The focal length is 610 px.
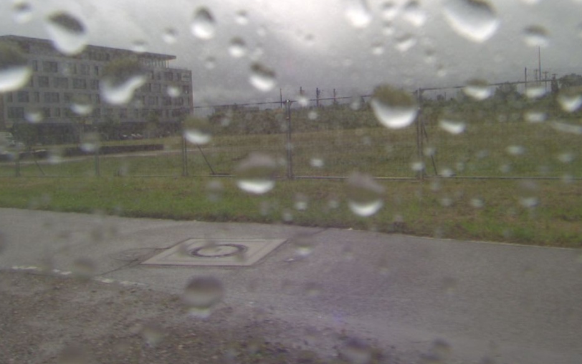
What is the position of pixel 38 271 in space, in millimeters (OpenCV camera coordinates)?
(-2669, 907, 6614)

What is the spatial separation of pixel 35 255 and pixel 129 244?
113 cm

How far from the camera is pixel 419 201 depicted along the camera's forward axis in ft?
31.2

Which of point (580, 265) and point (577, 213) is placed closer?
point (580, 265)

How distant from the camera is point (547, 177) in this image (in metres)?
13.1

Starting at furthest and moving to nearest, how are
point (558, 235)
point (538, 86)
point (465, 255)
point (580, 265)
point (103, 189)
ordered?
1. point (103, 189)
2. point (538, 86)
3. point (558, 235)
4. point (465, 255)
5. point (580, 265)

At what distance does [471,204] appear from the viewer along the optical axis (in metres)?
9.13

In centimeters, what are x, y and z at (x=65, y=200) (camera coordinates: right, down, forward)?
(-446, 34, 1225)

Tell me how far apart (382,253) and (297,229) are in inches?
75.6

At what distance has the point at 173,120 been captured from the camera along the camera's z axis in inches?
678

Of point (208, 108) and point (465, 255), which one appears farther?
point (208, 108)

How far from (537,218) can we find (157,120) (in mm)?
12185

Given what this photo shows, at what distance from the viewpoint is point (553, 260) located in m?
5.91

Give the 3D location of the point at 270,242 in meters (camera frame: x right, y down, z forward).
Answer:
(-0.24, 0.69, 7.40)

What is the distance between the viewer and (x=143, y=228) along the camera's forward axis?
8919 mm

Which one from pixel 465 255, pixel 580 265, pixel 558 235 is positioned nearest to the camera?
pixel 580 265

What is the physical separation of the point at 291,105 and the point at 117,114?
625 centimetres

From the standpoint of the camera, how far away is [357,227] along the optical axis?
7.85 m

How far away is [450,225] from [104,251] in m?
4.13

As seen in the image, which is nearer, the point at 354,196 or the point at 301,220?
the point at 301,220

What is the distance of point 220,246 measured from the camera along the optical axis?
23.9ft

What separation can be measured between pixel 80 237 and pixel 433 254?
4.98 meters

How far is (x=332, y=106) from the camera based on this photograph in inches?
555
